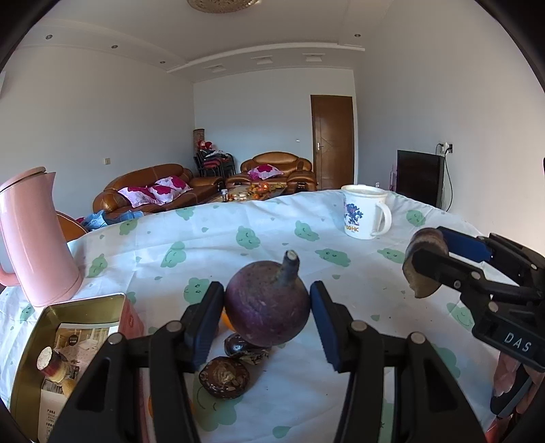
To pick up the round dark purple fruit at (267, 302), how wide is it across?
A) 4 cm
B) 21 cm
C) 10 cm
A)
